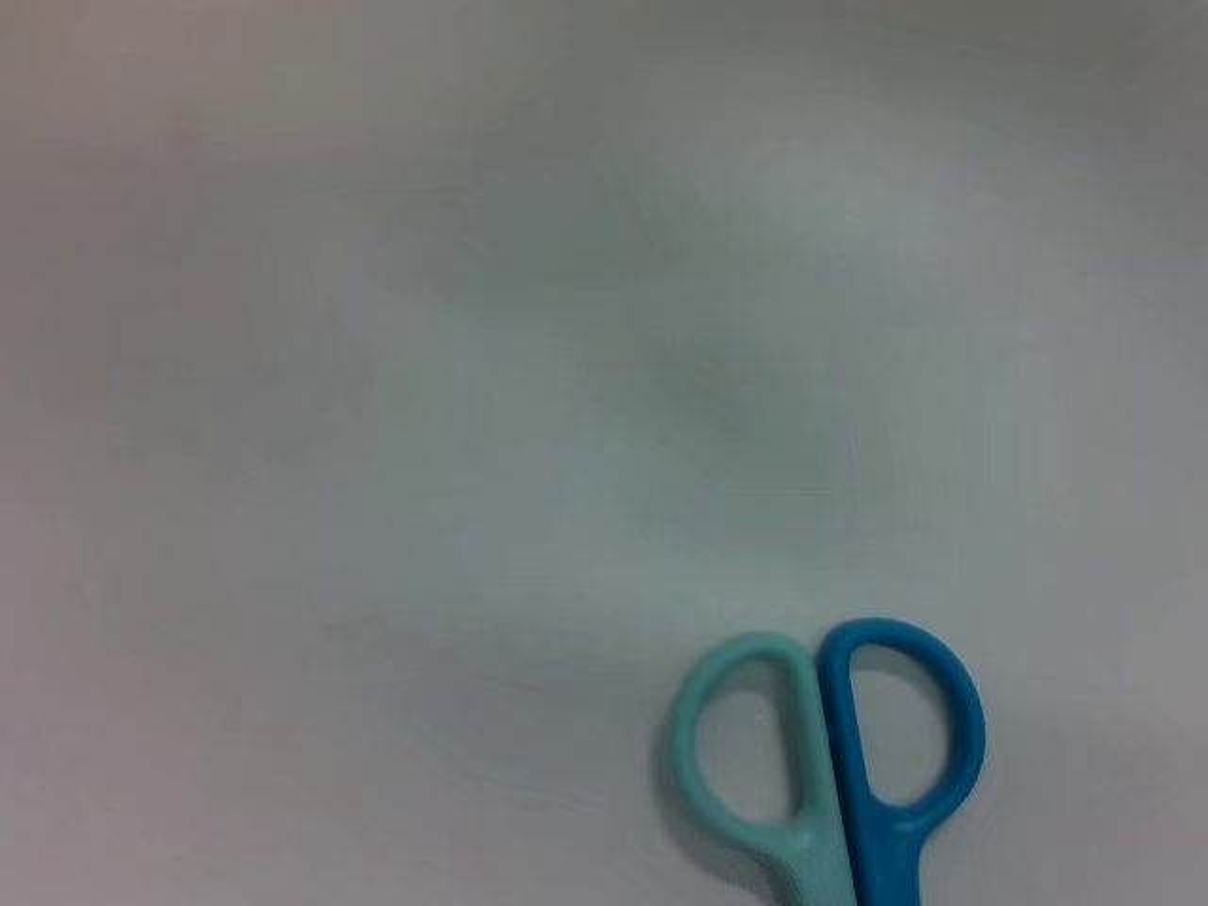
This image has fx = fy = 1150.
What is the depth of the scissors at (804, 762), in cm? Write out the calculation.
True size ≈ 5.2 cm
Opposite edges: (671, 762), (982, 762)
Size in pixels = 982 − 671 = 311 px
Depth = focal length × true size / size in pixels = 1150 × 5.2 / 311 = 19.2 cm
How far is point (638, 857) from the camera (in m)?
0.189
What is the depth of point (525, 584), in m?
0.198
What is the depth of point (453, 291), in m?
0.208
